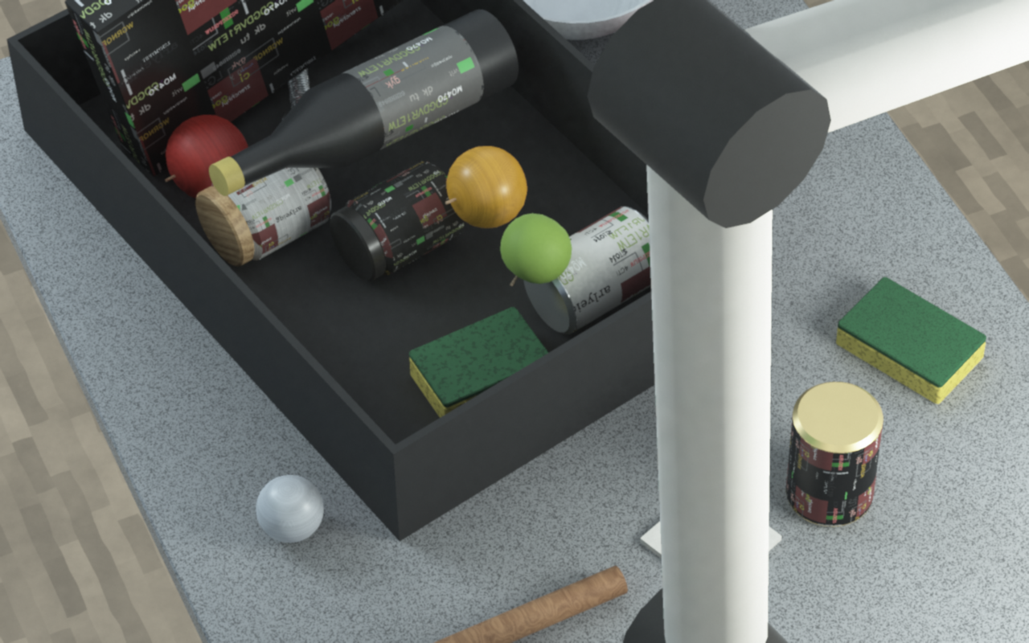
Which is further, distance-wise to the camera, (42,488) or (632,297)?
(42,488)

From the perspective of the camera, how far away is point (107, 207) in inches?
111.38

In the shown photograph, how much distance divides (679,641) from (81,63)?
36.29 inches

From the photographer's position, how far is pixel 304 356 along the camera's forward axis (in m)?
2.588

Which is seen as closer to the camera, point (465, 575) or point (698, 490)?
point (698, 490)

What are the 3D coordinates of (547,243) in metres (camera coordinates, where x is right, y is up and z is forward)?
(0.028, 0.067, 2.651)

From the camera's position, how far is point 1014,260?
4.061 metres

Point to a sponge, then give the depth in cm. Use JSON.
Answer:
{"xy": [473, 359], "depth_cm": 269.4}

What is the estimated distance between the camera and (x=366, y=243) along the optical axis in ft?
8.989

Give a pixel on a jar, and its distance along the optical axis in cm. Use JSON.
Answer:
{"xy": [264, 214], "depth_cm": 275.7}

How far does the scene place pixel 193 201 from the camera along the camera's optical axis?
285.9 centimetres

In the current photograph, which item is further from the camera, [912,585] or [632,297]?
[632,297]

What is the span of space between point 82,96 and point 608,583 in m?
0.748

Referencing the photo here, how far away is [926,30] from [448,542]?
81.5 cm

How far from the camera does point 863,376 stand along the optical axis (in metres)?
2.721

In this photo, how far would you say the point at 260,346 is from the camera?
2665mm

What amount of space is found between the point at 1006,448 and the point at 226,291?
2.231ft

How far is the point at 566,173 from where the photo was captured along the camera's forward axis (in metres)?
2.876

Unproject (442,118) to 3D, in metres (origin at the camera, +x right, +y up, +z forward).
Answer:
(-0.065, 0.183, 2.811)
